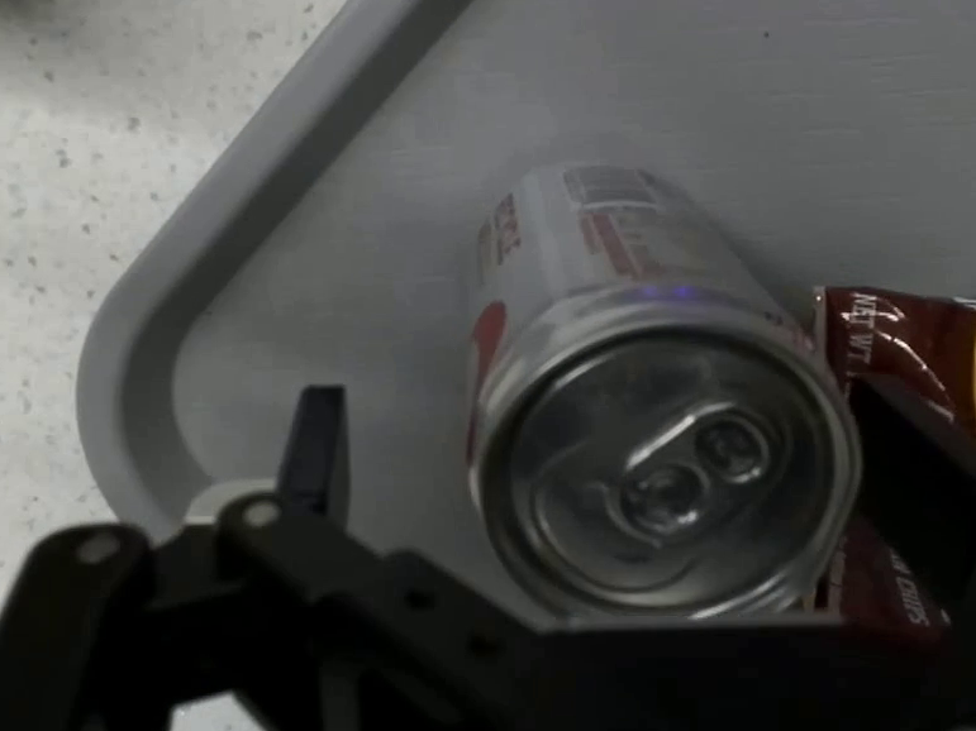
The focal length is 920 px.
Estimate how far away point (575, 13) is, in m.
0.210
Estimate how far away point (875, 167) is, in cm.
22.0
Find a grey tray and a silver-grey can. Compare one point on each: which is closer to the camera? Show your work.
Grey tray: pixel (900, 49), depth ~ 21.1 cm
Silver-grey can: pixel (663, 435), depth ~ 13.1 cm
Comparison: 13.1 < 21.1
Closer to the camera: silver-grey can
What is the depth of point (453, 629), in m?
0.085
